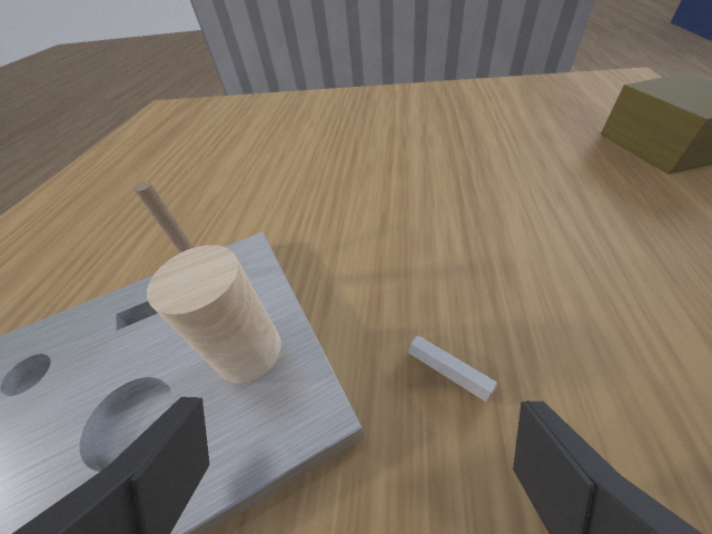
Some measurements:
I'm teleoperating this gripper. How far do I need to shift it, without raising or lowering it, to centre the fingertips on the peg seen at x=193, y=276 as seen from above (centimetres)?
5.7
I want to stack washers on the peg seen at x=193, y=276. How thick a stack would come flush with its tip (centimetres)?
4.5
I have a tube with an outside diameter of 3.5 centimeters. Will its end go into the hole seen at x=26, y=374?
no
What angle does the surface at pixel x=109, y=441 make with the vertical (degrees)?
90
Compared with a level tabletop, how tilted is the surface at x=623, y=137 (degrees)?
90
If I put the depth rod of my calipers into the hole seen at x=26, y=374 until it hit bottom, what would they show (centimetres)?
0.8
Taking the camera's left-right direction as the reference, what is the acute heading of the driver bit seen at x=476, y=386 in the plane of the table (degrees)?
39
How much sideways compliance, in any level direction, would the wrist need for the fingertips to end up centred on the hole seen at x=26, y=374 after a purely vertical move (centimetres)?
13.7
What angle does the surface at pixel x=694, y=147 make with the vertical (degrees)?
1
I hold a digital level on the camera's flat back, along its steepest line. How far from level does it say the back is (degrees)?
42
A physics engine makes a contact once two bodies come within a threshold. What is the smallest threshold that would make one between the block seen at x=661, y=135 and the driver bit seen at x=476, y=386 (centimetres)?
17.8
